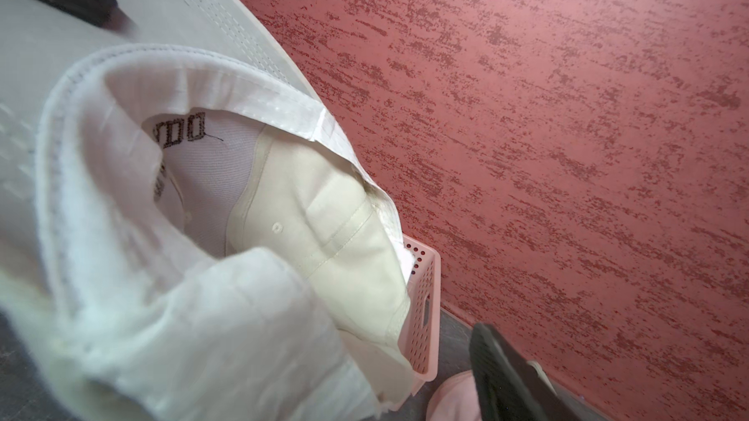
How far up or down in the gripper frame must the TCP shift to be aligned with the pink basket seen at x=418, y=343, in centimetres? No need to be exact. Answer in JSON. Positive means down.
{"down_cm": 28}
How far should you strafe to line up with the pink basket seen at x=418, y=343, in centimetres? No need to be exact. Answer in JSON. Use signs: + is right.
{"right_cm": 6}
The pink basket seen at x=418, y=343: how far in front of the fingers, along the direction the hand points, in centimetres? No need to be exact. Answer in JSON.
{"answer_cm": 20}
